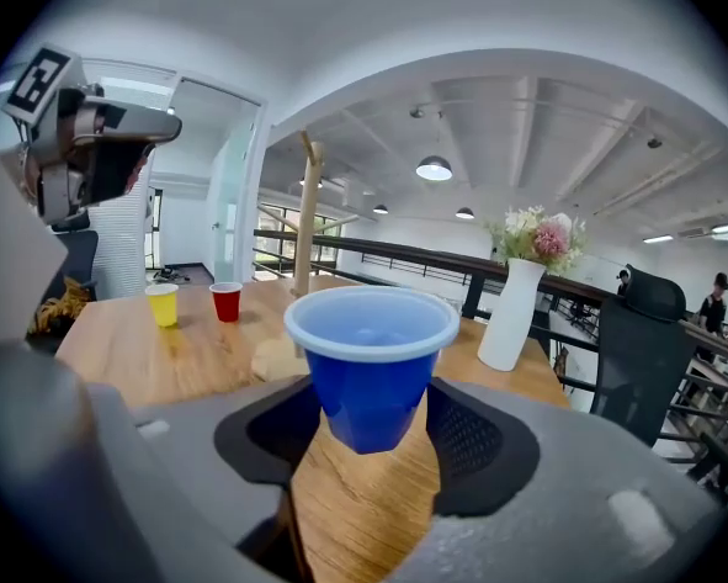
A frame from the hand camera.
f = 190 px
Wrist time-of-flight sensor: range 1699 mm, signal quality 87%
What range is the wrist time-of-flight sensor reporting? 1699 mm
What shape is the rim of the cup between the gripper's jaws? The rim is round.
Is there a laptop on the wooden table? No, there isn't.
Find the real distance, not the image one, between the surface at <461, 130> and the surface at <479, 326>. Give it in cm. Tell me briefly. My estimate is 417.6 centimetres.
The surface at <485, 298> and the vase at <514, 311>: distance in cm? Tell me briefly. About 645.9 centimetres, straight-line.
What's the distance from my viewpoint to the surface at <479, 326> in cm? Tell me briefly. Roughly 57.3 centimetres from the viewpoint.
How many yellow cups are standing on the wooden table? Just one
